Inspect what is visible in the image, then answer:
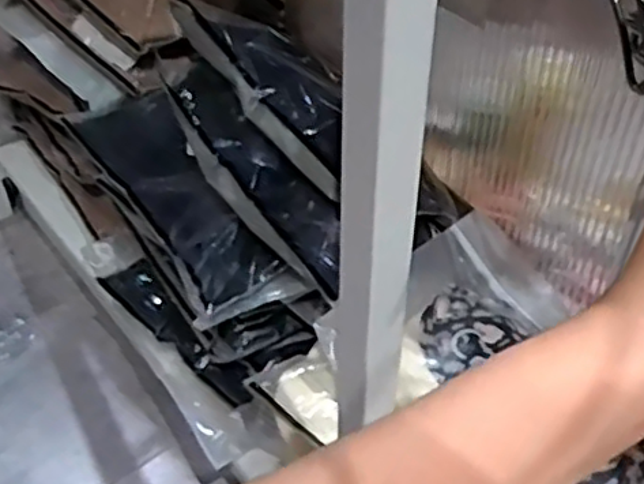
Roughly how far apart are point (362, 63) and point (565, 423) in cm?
14.8

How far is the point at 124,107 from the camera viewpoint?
0.812m

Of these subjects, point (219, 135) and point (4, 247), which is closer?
point (219, 135)

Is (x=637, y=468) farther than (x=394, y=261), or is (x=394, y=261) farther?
(x=637, y=468)

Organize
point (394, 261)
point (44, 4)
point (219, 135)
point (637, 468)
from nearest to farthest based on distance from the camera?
point (394, 261) < point (637, 468) < point (219, 135) < point (44, 4)

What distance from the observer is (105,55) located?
80.9 cm

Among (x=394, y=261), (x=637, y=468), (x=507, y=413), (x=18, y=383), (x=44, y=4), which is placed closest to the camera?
(x=507, y=413)

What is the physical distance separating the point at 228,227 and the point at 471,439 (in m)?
0.506

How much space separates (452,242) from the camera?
723 millimetres

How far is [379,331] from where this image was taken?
390 mm

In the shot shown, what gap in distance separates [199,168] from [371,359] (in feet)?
1.266

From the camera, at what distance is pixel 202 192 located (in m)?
0.728

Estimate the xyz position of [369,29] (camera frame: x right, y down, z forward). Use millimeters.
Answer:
(17, -76, 278)

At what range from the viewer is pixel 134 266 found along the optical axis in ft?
3.057

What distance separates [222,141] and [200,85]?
0.250 feet

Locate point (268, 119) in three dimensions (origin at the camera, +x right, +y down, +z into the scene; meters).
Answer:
(-0.047, -0.109, 0.698)

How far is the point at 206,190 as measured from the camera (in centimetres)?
72.7

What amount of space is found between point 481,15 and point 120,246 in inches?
19.84

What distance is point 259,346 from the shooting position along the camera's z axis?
0.775 metres

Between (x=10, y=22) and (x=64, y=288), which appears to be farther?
(x=64, y=288)

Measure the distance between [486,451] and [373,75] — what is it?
14.0cm

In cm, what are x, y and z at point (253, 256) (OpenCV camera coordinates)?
(-6.0, 1.3, 70.0)

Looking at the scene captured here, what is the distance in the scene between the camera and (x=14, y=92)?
2.968 ft
